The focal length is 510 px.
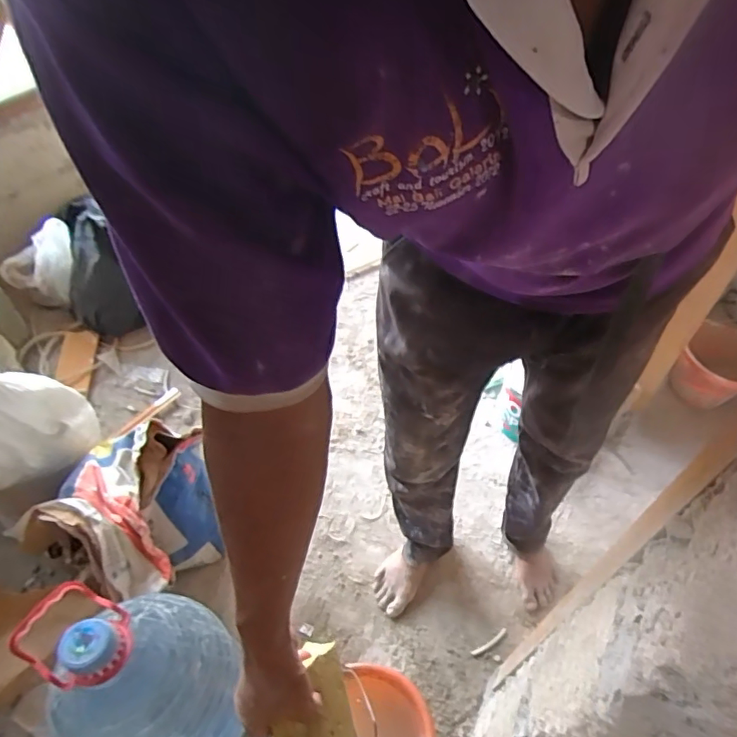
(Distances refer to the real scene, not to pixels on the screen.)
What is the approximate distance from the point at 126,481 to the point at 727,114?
40.59 inches

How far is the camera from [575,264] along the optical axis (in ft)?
1.195

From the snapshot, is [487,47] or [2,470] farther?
[2,470]

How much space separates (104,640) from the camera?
58.6 centimetres

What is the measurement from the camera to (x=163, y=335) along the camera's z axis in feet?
0.990

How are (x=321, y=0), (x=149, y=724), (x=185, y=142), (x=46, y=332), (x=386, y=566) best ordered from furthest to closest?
(x=46, y=332) → (x=386, y=566) → (x=149, y=724) → (x=185, y=142) → (x=321, y=0)

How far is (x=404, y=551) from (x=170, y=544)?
1.531 ft

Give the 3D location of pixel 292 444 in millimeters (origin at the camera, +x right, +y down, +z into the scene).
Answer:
(-53, 58, 374)

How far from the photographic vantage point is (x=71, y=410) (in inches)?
41.71

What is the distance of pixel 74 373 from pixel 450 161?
132.6cm

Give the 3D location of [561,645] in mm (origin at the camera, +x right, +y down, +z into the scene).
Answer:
(185, 264, 447)

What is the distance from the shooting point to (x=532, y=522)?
35.65 inches

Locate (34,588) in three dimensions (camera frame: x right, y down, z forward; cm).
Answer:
(-64.4, 43.4, 101.3)

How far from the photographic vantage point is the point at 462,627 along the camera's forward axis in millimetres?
968

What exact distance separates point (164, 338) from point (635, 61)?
26.1cm

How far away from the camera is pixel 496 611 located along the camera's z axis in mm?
990

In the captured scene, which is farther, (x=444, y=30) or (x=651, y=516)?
(x=651, y=516)

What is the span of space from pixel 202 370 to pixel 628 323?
0.371m

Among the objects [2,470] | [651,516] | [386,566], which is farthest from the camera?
[386,566]

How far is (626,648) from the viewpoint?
302mm

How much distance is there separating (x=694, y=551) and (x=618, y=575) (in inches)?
5.59

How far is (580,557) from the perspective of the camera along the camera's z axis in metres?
1.024

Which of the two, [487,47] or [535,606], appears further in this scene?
[535,606]
